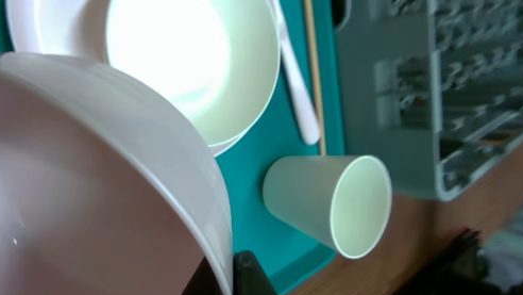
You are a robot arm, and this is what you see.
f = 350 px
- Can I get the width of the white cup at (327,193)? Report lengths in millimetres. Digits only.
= 64
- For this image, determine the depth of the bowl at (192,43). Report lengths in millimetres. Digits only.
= 249
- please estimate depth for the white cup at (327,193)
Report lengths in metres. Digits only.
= 0.239
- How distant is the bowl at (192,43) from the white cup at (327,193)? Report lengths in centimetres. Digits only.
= 14.3
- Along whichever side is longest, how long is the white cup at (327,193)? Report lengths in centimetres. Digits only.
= 9.9
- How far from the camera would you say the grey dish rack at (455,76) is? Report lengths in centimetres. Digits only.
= 47.6
